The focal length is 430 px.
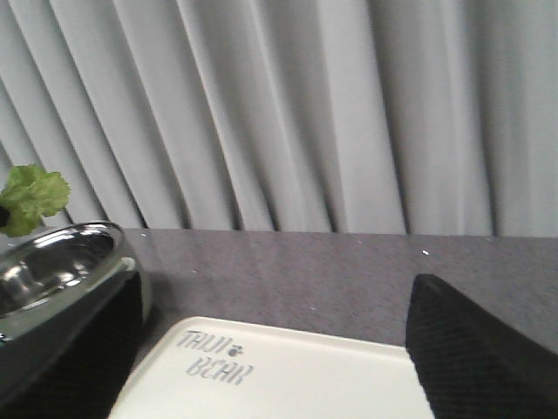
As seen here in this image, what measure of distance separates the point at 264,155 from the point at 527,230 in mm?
437

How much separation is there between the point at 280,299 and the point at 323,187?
22.1 centimetres

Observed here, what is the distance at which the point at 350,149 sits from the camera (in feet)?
2.256

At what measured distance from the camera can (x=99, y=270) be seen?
561 millimetres

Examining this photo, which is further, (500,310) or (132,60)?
(132,60)

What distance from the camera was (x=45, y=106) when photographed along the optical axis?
94.3cm

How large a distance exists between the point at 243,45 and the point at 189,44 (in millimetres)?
102

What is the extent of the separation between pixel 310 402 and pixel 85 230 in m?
0.457

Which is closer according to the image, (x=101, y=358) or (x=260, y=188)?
(x=101, y=358)

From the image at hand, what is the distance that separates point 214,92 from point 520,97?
1.501 feet

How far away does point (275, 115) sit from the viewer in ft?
2.374

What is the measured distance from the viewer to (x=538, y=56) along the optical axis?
541mm

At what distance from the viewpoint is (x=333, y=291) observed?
2.058 ft

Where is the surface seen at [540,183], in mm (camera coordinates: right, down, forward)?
(364, -19, 608)

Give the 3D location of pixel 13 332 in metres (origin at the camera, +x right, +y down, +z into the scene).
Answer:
(-0.313, 0.158, 0.511)

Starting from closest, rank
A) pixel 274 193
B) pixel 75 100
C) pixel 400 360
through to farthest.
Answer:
pixel 400 360 → pixel 274 193 → pixel 75 100

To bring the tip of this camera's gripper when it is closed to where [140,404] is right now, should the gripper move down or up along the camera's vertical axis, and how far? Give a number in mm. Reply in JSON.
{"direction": "down", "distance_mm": 213}

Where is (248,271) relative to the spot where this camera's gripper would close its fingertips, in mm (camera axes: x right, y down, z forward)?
(-52, 95, 610)

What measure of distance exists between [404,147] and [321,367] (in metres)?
0.354

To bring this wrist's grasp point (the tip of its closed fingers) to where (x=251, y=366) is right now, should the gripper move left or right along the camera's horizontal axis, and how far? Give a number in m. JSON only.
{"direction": "left", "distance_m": 0.034}

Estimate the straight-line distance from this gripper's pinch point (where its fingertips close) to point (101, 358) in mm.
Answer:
47

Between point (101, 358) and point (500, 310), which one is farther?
point (500, 310)

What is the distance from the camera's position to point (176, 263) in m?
0.814

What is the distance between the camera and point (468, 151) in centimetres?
61.2

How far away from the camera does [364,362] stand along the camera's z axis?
48.3cm

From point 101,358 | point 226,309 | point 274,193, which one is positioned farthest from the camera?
point 274,193

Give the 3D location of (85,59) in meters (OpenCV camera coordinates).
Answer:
(-0.360, -0.256, 0.808)
